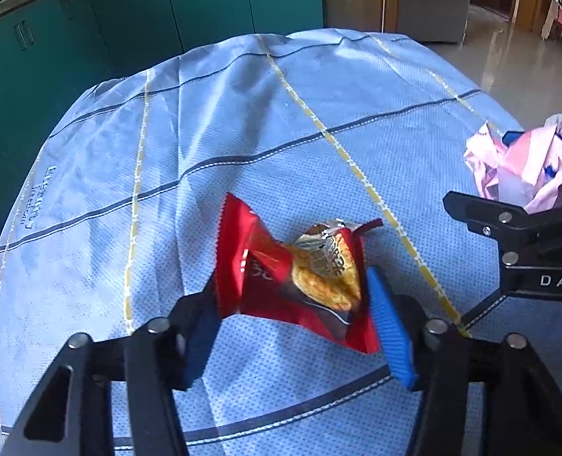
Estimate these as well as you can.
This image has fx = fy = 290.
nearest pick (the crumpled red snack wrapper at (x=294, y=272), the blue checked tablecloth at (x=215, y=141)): The crumpled red snack wrapper.
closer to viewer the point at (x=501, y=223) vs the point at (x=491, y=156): The point at (x=501, y=223).
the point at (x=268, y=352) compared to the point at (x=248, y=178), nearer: The point at (x=268, y=352).
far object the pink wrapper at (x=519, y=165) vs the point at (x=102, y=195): The point at (x=102, y=195).
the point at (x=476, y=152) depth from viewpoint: 14 centimetres.
